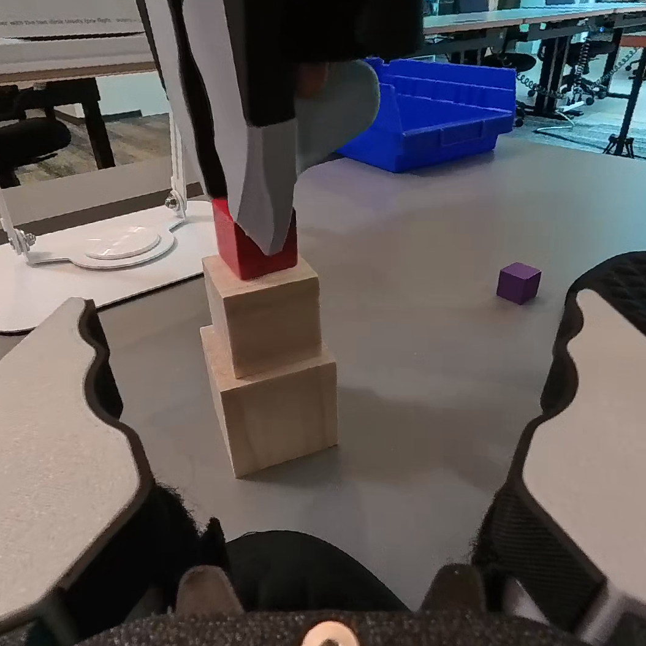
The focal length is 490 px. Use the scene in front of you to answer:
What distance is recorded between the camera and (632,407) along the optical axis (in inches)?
3.26

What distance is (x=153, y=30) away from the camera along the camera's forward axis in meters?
0.176

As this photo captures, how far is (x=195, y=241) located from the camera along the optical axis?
43.8 cm

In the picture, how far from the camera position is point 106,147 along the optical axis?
196.7cm

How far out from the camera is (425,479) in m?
0.219

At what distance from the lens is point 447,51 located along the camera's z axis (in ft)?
8.459

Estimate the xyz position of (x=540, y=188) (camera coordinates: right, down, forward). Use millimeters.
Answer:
(245, -152, 545)

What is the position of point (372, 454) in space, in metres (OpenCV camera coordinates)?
(0.024, 0.061, 0.232)

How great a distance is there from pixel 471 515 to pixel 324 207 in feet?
1.234

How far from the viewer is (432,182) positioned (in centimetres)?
57.0

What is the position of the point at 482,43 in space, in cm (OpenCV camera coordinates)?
(91.5, -159.4, 274.8)

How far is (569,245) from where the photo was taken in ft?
1.372

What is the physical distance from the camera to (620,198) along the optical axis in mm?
509
